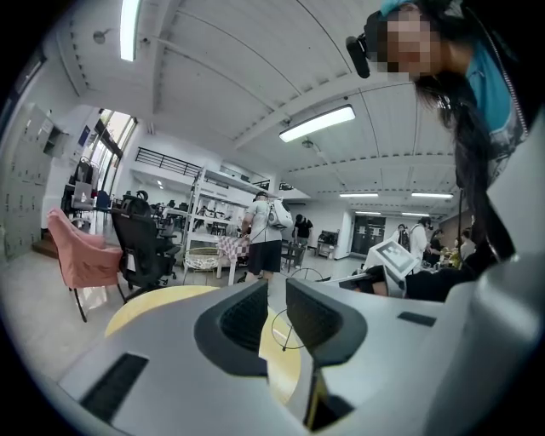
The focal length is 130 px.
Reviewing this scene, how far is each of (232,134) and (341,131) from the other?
2187mm

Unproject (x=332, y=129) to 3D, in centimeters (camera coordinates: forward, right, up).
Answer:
(184.3, 99.7, 152.1)

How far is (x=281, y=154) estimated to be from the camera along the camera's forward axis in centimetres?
300.9

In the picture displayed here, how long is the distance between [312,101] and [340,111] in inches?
15.59

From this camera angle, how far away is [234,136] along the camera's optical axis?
252.0 centimetres

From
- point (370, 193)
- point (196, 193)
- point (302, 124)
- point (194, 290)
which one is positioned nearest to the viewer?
point (194, 290)

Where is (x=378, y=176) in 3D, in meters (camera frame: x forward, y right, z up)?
(2.833, 2.813, 1.099)

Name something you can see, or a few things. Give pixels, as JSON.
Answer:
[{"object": "glasses", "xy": [290, 329]}]

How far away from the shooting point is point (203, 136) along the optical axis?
251.7cm

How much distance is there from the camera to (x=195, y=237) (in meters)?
1.92

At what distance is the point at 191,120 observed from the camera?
195.4 centimetres

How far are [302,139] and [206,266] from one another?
2.70m

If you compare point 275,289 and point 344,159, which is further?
point 344,159

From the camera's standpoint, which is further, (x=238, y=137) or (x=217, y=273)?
(x=238, y=137)

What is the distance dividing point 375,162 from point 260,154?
2.78 meters

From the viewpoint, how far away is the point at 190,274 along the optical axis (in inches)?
71.08

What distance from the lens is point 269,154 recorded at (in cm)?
309.4

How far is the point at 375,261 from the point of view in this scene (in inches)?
6.22
